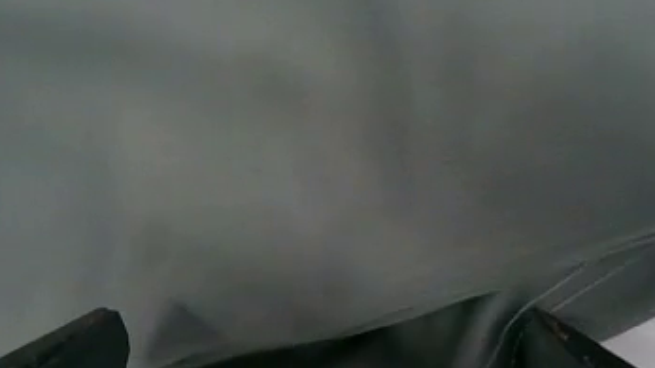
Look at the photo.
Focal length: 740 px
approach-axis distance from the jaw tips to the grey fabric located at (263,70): 4.7cm
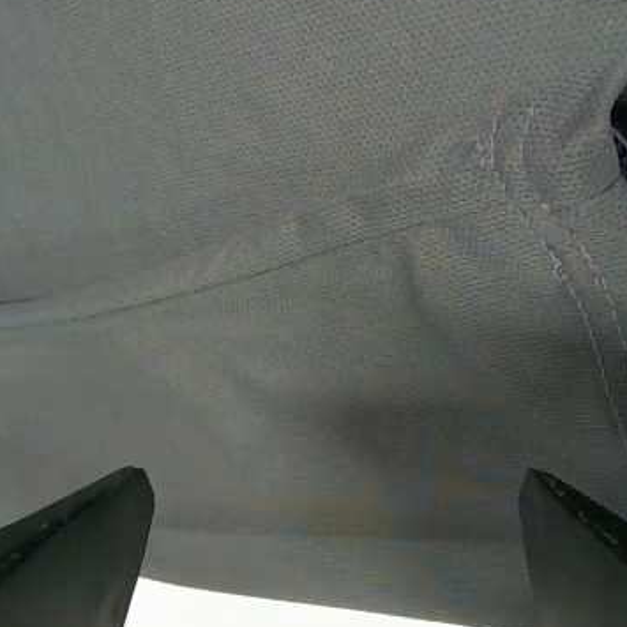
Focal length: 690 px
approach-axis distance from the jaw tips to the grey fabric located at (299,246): 6.3cm
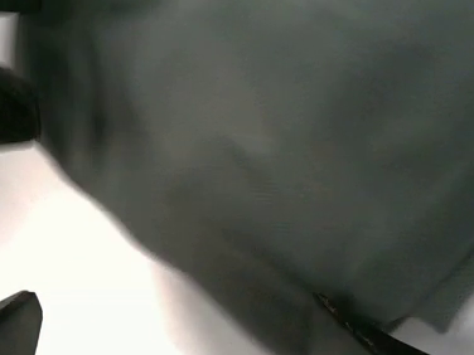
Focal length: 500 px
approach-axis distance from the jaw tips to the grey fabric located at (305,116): 3.7cm
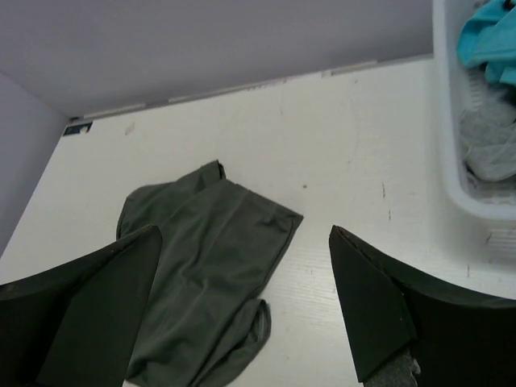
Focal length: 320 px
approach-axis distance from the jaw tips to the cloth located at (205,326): 5.1cm
